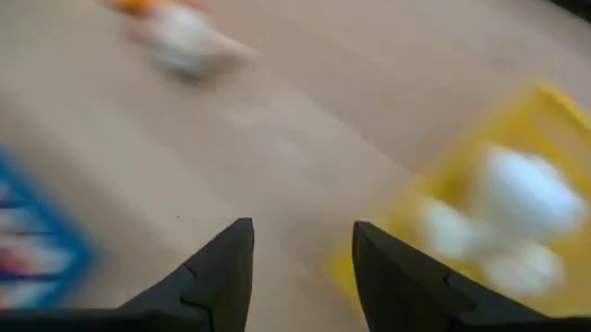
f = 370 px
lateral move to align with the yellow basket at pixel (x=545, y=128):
right 0.159 m
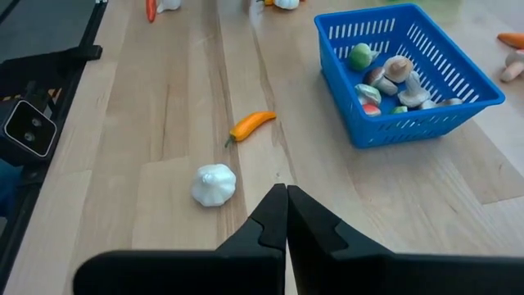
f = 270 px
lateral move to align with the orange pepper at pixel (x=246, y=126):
left 0.027 m
